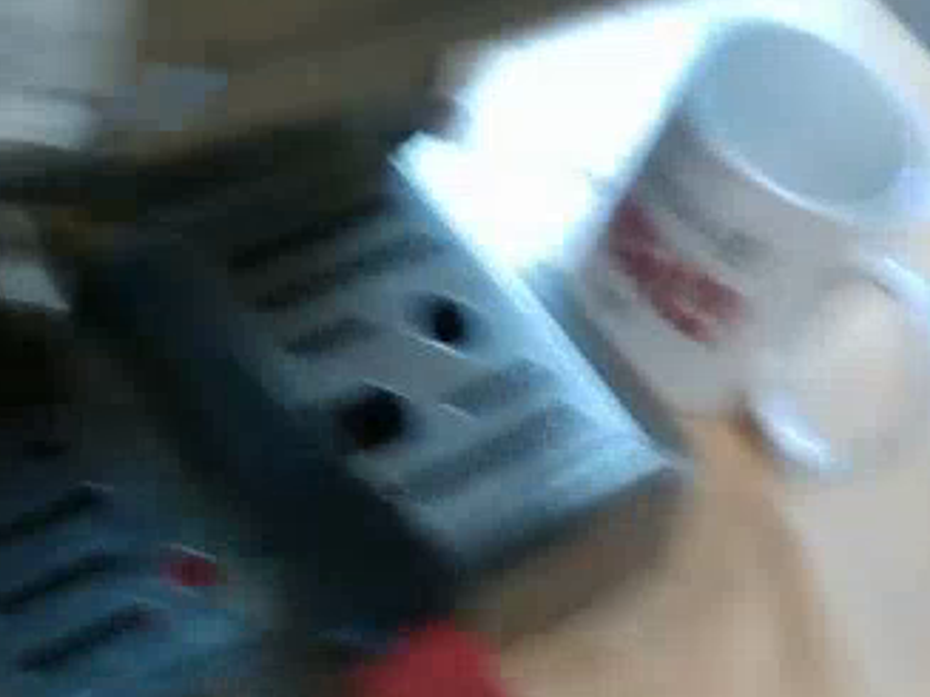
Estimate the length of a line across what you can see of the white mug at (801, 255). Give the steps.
True size ≈ 10.8 cm
Opposite edges: (713, 410), (895, 94)
Size in the image = √((895 - 713)² + (410 - 94)²) = 365 px
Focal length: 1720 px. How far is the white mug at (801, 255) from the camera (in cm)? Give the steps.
Depth = focal length · true size / size in the image = 1720 · 10.8 / 365 = 50.9 cm
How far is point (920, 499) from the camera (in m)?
0.563
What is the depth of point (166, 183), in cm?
43.9
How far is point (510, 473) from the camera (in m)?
0.439
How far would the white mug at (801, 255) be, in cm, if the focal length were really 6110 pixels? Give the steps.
Depth = focal length · true size / size in the image = 6110 · 10.8 / 365 = 180.8 cm
